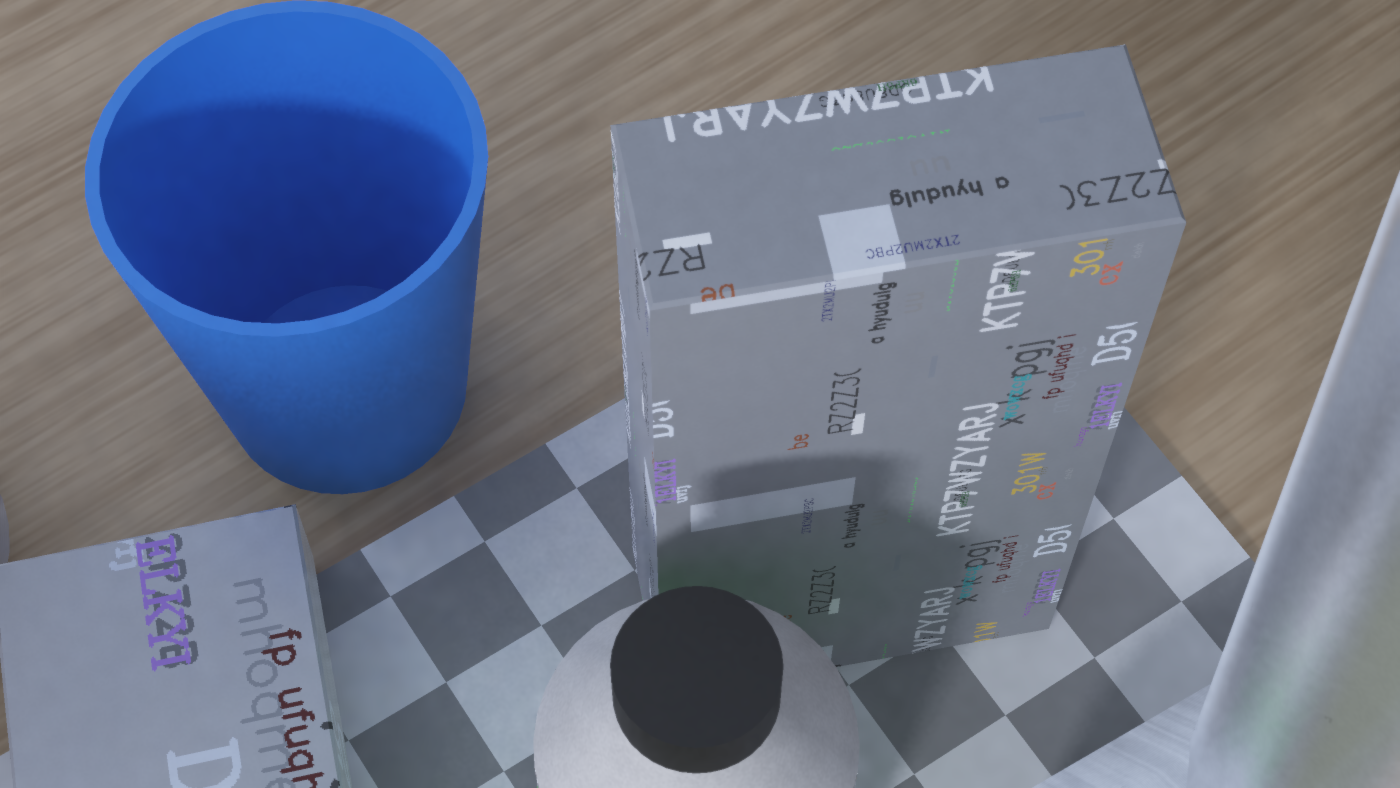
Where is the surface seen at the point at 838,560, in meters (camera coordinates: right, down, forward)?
(0.029, 0.034, 0.495)

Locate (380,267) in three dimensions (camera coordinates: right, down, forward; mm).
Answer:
(-78, -31, 587)

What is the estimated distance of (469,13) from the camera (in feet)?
2.10

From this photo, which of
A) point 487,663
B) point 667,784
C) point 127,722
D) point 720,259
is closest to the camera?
point 720,259

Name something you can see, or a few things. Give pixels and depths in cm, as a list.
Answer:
- box [887,342]: 41.6 cm
- cup [303,223]: 57.3 cm

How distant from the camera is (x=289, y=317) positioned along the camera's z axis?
590mm

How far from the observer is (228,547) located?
1.738 feet

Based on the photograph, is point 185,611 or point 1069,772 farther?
point 185,611

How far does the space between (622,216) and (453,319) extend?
0.372 feet

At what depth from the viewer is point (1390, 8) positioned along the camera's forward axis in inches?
25.24

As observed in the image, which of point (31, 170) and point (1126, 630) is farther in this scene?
point (31, 170)

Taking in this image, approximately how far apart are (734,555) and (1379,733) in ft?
0.66

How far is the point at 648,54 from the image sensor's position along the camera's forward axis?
2.078ft

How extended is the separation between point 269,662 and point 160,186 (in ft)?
0.35

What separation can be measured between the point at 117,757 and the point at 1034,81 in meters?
0.24

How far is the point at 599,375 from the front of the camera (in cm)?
58.7

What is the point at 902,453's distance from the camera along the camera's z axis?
45.6 cm

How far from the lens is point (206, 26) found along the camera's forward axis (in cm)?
51.6
